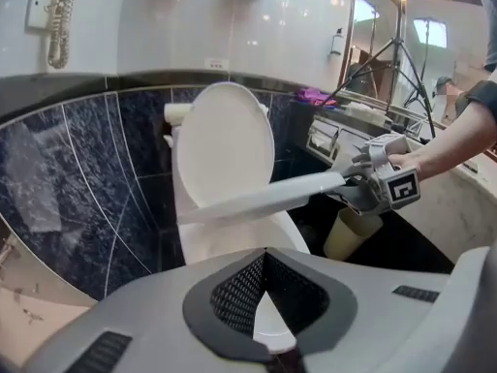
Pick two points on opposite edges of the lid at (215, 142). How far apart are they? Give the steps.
Physical size ≈ 33.8 cm
Edges: (177, 155), (270, 126)
Size in the image = √((270 − 177)² + (155 − 126)²) = 97 px
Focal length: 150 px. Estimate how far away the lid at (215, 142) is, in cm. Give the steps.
Depth = focal length × physical size ÷ size in the image = 150 × 33.8 ÷ 97 = 52.3 cm
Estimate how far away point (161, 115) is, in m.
0.52
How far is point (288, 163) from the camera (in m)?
0.98
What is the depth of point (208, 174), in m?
0.49
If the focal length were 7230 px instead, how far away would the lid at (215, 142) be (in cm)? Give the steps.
Depth = focal length × physical size ÷ size in the image = 7230 × 33.8 ÷ 97 = 2519.3 cm
